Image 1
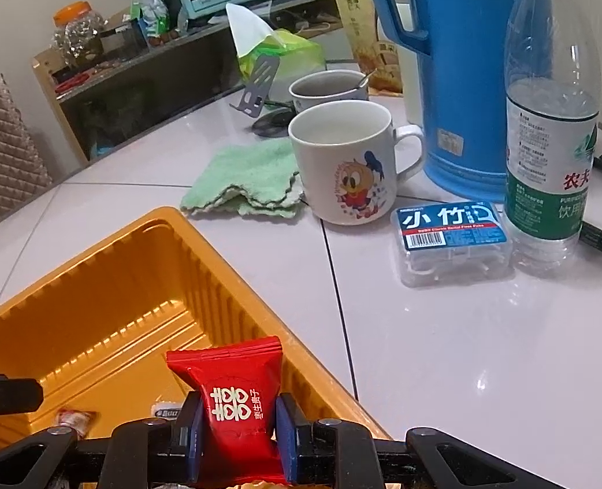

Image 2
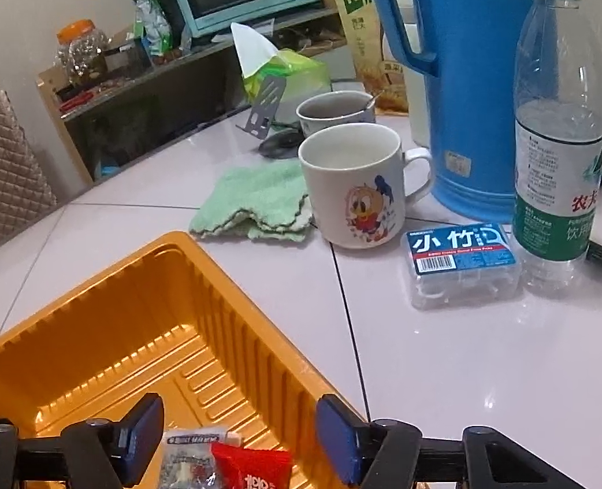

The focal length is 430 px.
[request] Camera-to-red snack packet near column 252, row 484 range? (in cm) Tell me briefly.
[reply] About 19.4 cm.
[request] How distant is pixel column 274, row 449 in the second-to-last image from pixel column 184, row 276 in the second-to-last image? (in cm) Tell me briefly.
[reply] Somewhere around 21.0 cm.
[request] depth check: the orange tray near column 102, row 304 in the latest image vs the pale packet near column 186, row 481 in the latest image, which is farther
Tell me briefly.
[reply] The orange tray lies farther out.
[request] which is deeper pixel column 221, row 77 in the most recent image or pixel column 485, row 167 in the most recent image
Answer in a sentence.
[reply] Pixel column 221, row 77 in the most recent image is deeper.
